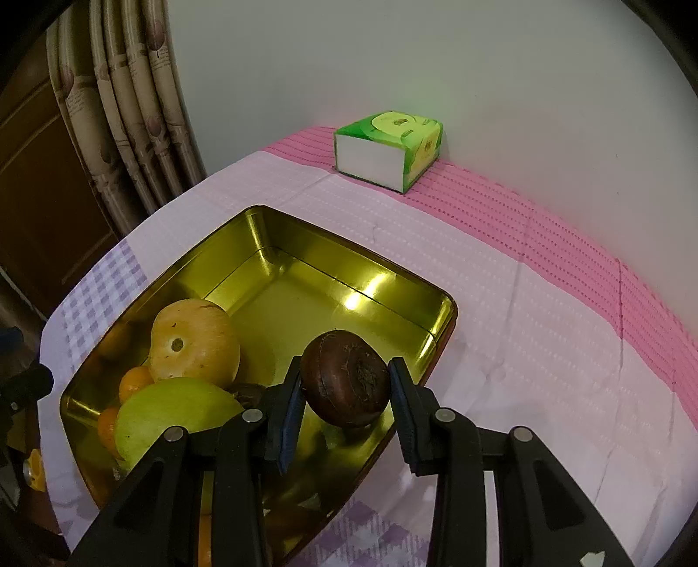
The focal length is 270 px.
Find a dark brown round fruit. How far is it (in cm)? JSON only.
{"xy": [345, 378], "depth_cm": 9.5}
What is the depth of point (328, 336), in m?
0.110
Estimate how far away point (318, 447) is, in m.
0.141
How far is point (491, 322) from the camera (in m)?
0.188
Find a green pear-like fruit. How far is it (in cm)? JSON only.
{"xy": [195, 404], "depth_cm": 8.6}
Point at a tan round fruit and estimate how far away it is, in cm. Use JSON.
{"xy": [192, 337], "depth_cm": 13.2}
